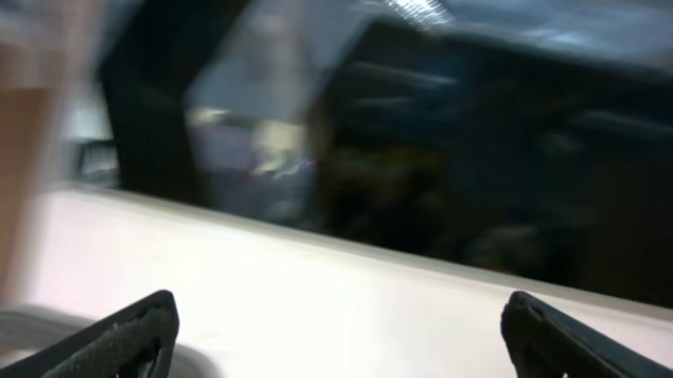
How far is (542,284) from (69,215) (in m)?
0.900

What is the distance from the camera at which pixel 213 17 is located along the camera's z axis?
63.3 cm

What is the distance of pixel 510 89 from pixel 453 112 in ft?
0.374

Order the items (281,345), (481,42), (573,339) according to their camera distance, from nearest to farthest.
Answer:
(573,339) < (281,345) < (481,42)

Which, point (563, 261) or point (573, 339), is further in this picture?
point (563, 261)

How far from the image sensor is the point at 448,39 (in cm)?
63.1

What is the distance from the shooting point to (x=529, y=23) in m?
0.584

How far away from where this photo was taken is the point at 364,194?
66.9 centimetres

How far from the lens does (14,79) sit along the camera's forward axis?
1.909ft

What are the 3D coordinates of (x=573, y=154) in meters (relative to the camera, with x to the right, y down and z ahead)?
(0.454, -0.068, 0.654)

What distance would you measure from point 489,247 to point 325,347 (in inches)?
14.55

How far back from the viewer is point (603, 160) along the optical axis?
25.73 inches

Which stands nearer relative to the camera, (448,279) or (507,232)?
(448,279)

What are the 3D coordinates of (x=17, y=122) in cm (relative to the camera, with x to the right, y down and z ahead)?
(-56.2, -11.8, 59.1)

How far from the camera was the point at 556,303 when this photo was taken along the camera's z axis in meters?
0.652

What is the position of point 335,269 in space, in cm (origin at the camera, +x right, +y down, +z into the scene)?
(-0.5, 14.3, 61.2)

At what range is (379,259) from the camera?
2.081 feet

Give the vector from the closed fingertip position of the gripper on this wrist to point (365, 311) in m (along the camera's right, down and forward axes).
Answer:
(0.047, 0.179, 0.502)

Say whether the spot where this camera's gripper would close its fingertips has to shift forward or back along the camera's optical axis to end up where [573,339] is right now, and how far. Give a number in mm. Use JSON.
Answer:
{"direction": "back", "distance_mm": 28}

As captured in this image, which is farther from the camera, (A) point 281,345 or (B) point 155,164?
(B) point 155,164

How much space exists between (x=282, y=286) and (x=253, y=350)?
11.7cm

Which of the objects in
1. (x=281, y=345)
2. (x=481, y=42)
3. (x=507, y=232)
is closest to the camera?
(x=281, y=345)

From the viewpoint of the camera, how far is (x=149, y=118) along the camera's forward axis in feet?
2.154

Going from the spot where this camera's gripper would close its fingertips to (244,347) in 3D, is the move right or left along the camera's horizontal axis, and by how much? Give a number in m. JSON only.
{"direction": "left", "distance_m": 0.162}

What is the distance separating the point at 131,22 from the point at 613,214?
1.000 m

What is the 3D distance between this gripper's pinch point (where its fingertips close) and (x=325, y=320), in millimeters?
537

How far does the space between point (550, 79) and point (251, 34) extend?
1.858 feet
